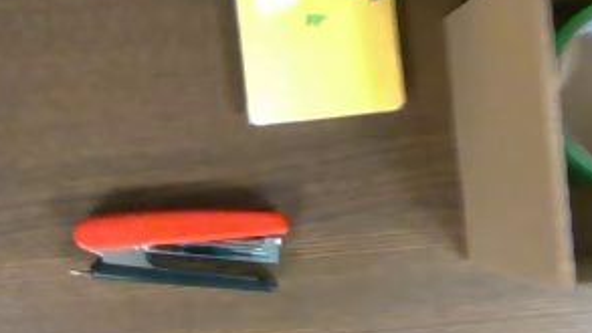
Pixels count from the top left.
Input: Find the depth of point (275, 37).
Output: 33.5 centimeters
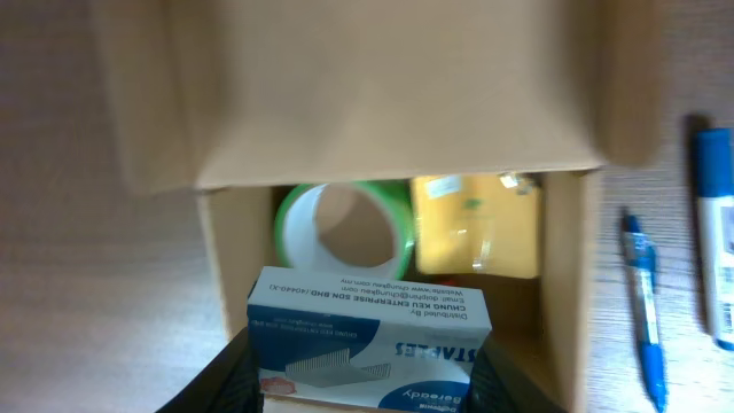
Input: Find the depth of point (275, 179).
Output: 18.5 centimeters
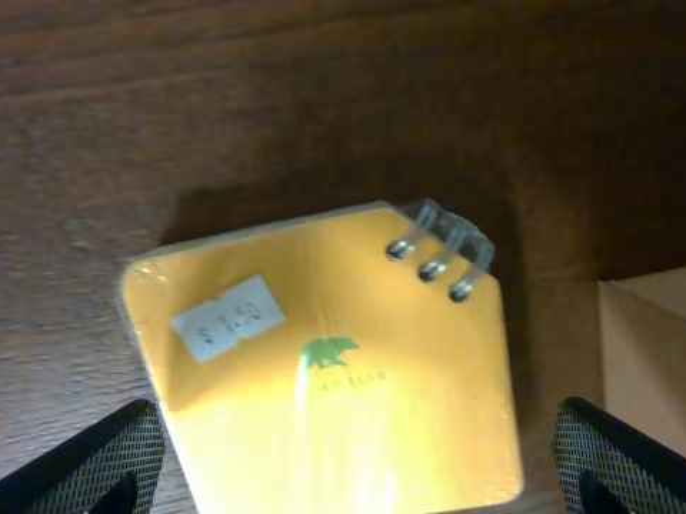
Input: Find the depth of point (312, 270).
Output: 10.2 centimeters
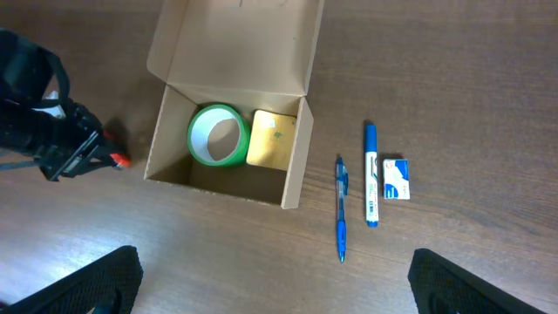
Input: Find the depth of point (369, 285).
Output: 37.9 centimeters
